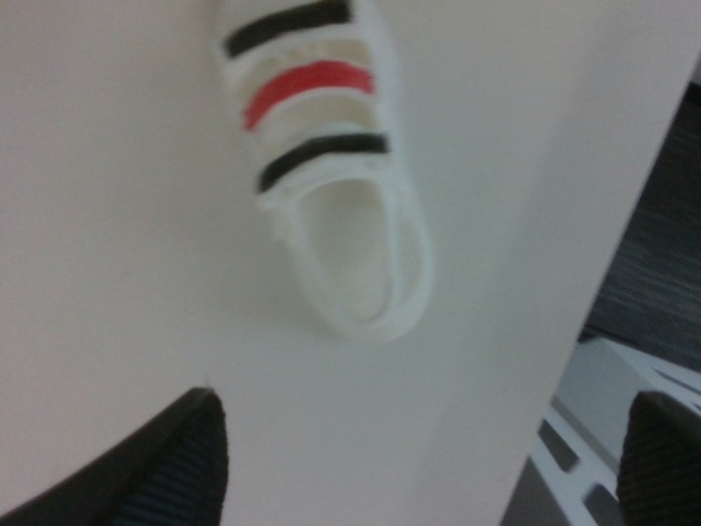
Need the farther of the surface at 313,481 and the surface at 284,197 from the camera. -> Between the surface at 313,481 and the surface at 284,197, the greater distance from the camera belongs to the surface at 313,481.
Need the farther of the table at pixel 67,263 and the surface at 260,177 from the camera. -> Between the table at pixel 67,263 and the surface at 260,177, the greater distance from the camera belongs to the table at pixel 67,263.
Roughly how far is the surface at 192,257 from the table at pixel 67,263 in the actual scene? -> The Euclidean distance from the surface at 192,257 to the table at pixel 67,263 measures 4.7 cm.
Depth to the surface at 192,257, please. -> Seen from the camera, the surface at 192,257 lies at a depth of 25.8 cm.
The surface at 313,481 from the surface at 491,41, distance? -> As the crow flies, the surface at 313,481 to the surface at 491,41 is 18.4 cm.
